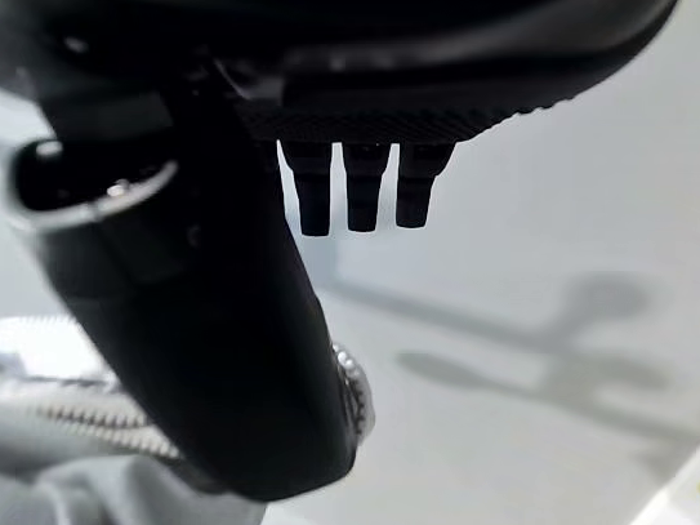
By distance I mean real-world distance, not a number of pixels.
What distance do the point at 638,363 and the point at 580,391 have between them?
0.176ft

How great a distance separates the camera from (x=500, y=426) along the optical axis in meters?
0.392

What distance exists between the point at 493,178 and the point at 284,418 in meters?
0.289

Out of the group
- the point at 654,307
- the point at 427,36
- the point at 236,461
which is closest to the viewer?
the point at 427,36

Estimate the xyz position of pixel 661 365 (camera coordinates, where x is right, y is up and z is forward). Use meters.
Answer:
(0.267, -0.088, 0.336)

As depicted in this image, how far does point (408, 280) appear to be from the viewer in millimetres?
371

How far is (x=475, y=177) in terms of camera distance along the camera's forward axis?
0.326m

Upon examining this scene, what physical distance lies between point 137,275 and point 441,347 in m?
0.355

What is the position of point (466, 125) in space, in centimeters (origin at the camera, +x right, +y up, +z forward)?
(2.2, 2.6, 7.3)

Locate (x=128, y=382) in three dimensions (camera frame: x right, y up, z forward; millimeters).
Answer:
(-44, -24, 77)

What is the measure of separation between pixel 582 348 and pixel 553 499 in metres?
0.177

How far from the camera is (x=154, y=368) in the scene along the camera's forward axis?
7.4 centimetres

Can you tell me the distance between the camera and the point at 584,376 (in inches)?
14.04

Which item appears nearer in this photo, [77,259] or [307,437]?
[77,259]

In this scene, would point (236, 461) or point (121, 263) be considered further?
point (236, 461)

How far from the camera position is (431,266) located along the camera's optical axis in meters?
0.361

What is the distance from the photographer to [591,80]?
6.9cm

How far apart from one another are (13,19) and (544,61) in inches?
2.97

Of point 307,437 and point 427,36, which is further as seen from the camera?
point 307,437

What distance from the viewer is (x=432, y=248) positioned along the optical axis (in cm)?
35.5

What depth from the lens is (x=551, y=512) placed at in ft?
1.343

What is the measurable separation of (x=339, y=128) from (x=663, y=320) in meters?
0.370

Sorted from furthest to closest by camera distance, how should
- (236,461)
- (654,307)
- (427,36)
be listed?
(654,307) → (236,461) → (427,36)
